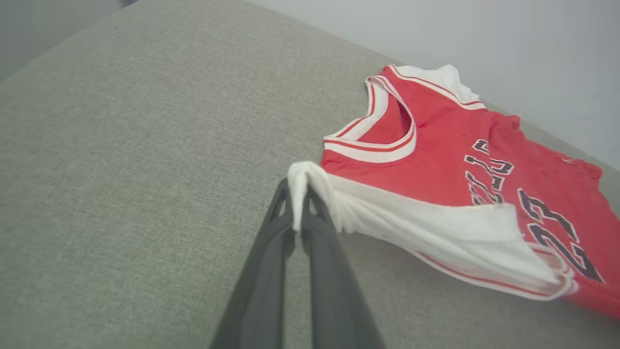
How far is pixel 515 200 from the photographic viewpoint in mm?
268

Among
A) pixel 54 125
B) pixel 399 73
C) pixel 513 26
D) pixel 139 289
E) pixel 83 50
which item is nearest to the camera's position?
pixel 139 289

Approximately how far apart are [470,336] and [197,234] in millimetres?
227

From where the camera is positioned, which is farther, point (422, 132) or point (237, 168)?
point (422, 132)

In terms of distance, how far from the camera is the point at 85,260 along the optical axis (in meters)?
0.14

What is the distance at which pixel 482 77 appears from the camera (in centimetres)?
57.3

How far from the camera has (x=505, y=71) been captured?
1.799 ft

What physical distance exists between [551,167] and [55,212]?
1.779ft

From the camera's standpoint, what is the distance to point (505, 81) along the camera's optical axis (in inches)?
22.31

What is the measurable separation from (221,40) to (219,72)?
0.07 metres

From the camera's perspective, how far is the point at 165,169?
7.39 inches

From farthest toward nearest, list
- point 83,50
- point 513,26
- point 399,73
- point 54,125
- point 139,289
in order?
1. point 513,26
2. point 399,73
3. point 83,50
4. point 54,125
5. point 139,289

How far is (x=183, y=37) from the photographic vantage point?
293mm

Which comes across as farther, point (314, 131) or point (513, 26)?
point (513, 26)

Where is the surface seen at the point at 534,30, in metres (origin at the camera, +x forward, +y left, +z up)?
(0.475, -0.474, 0.285)

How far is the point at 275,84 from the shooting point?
0.906 ft

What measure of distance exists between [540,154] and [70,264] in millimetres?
525

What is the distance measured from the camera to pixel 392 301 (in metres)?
0.18

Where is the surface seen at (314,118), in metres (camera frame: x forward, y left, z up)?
(0.260, -0.006, 0.051)

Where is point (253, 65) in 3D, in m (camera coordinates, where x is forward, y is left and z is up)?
(0.288, 0.068, 0.121)

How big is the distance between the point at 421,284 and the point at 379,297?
0.04m

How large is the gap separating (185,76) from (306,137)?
5.64 inches

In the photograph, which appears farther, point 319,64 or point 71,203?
point 319,64
